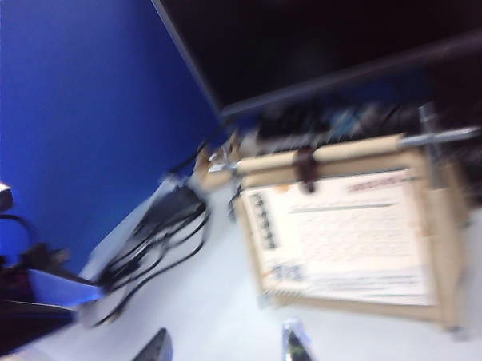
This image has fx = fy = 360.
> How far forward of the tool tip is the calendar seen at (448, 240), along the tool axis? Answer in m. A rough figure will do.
0.15
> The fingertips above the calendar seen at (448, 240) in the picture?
Nope.
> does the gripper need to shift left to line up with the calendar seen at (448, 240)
Nope.
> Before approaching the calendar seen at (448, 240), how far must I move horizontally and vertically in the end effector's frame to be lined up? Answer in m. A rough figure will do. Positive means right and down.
[0.15, 0.09]
